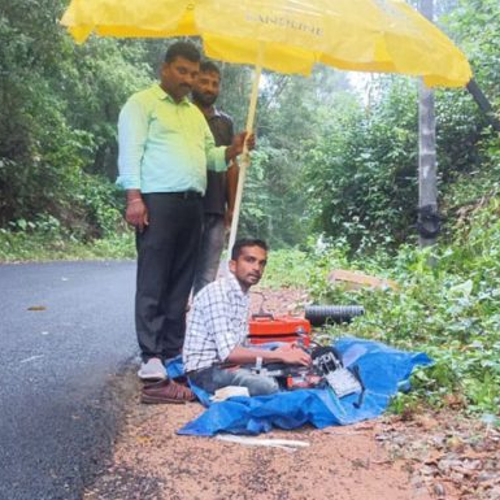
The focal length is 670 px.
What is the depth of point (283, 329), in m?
4.387
